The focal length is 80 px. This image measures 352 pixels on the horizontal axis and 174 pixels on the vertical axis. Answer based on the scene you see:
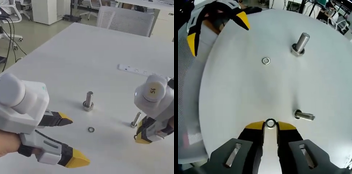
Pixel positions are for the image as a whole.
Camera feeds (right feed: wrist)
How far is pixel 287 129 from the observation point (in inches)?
3.11

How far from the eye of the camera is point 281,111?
143 millimetres

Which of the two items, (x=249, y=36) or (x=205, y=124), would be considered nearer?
(x=205, y=124)

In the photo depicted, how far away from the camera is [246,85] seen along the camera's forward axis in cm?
15.6

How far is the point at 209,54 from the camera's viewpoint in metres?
0.183

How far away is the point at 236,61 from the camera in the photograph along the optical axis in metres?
0.171

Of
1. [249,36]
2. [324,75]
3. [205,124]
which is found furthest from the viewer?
[249,36]

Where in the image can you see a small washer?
(271, 122)

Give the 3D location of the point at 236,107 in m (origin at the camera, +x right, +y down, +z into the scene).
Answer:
(-0.059, 0.040, 0.145)

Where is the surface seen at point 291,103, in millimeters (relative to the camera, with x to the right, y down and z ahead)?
(53, 33, 146)

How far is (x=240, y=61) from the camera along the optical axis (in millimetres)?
171

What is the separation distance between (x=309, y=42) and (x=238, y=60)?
0.227 m

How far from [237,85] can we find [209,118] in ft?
0.361

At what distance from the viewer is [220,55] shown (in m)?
0.179

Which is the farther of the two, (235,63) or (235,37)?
(235,37)

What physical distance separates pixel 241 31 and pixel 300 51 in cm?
19.9

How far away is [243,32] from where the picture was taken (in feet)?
0.661

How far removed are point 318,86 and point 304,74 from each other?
0.047 meters
